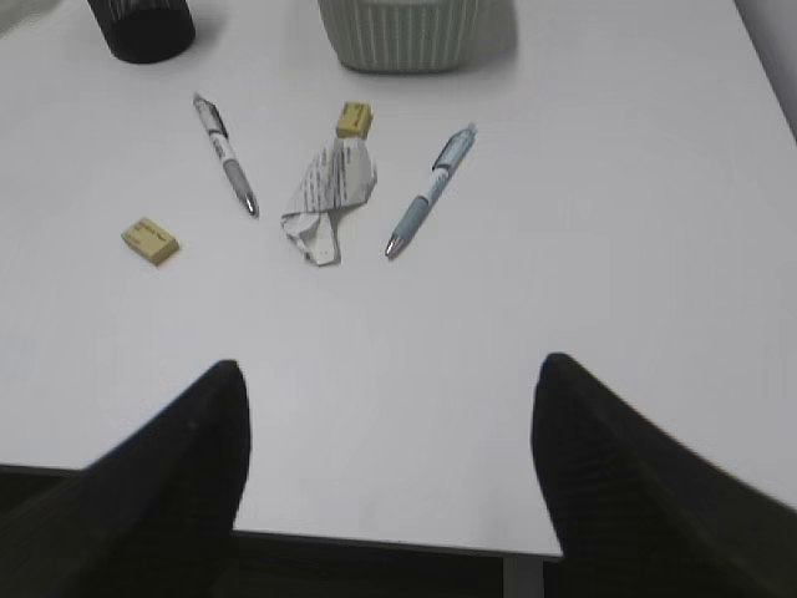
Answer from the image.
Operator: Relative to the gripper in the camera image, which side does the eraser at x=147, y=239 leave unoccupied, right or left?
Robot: right
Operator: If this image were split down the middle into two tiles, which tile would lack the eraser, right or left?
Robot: right
